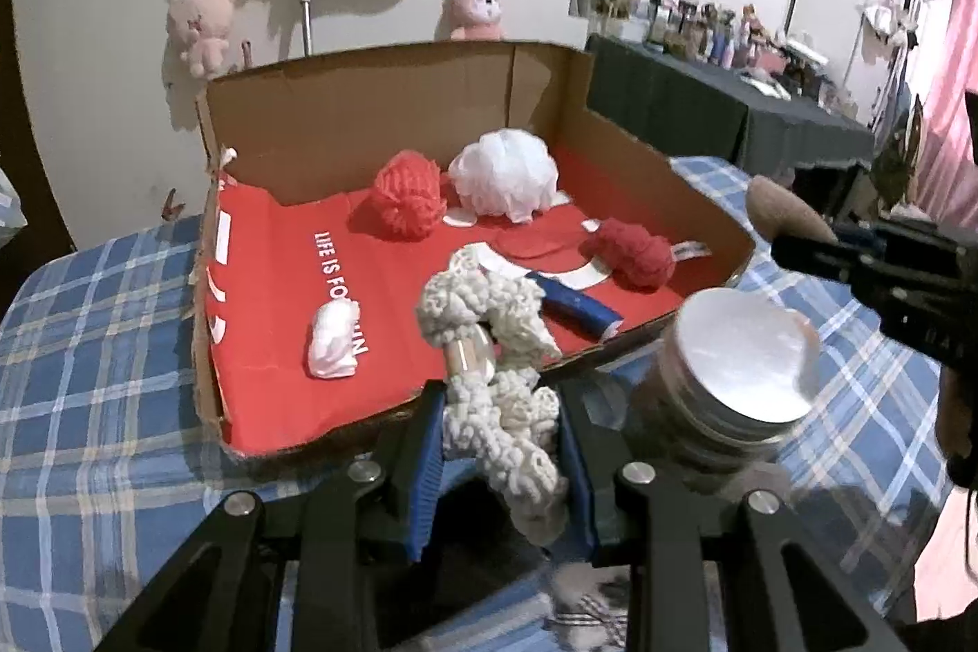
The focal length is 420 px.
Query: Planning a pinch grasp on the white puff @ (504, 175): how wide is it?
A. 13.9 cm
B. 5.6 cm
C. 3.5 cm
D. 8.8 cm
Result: D.
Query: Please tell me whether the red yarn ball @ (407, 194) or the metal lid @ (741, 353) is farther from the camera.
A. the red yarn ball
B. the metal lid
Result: A.
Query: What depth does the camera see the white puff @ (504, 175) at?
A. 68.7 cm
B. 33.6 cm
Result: B.
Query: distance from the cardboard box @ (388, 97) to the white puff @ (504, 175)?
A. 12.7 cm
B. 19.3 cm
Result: A.
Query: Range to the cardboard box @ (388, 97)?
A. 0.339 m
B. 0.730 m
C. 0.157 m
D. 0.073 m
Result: A.
